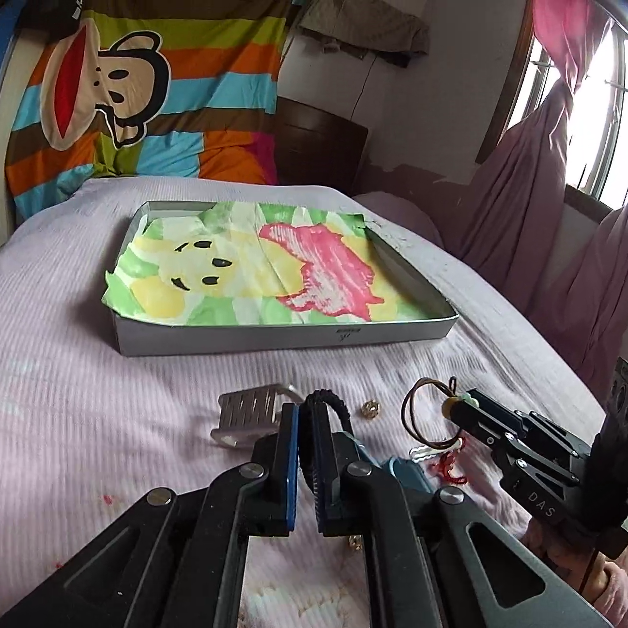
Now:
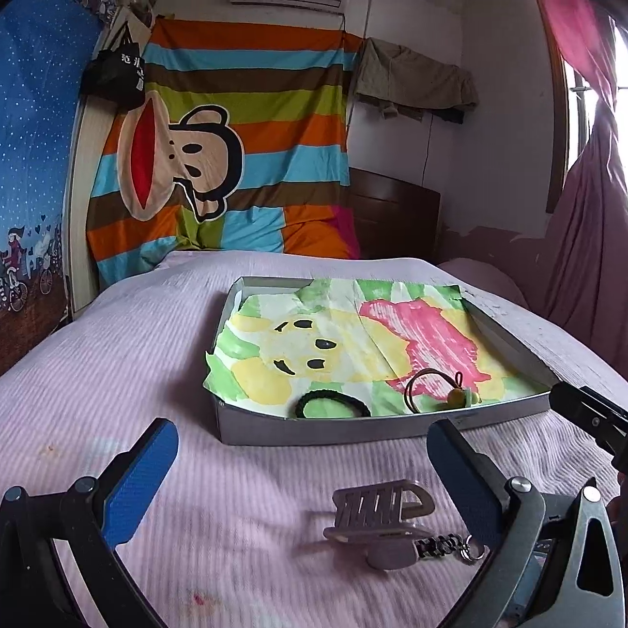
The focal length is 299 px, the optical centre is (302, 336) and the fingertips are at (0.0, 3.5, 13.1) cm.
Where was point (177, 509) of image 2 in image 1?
[83, 418]
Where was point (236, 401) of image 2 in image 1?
[132, 315]
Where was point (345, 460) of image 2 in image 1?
[232, 368]
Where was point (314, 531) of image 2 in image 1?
[203, 434]
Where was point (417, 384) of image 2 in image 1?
[307, 301]
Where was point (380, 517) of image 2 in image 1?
[256, 418]
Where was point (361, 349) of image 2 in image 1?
[255, 267]
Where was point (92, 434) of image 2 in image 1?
[11, 359]
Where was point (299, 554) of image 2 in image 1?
[191, 455]
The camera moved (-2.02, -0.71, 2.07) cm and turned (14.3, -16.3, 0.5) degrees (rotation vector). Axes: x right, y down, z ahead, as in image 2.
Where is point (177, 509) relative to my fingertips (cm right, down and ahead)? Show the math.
In image 1: (83, 418)
Lens distortion: too large to triangulate
Estimated depth ≈ 12.5 cm
Right of the camera ≈ -6.4 cm
Down from the camera ≈ 8.9 cm
From the fingertips = (right, down, depth) - fingertips = (-6.4, 8.9, 12.5) - (0.0, 3.5, 13.1) = (-6.4, 5.4, -0.6) cm
Between the fingers? no
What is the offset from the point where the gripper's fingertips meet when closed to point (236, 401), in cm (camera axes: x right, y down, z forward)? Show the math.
In image 1: (132, 315)
Lens distortion: too large to triangulate
Estimated depth ≈ 20.1 cm
Right of the camera ≈ -4.6 cm
Down from the camera ≈ 4.5 cm
From the fingertips = (right, down, depth) - fingertips = (-4.6, 4.5, 20.1) - (0.0, 3.5, 13.1) = (-4.6, 1.0, 7.0) cm
Between the fingers? no
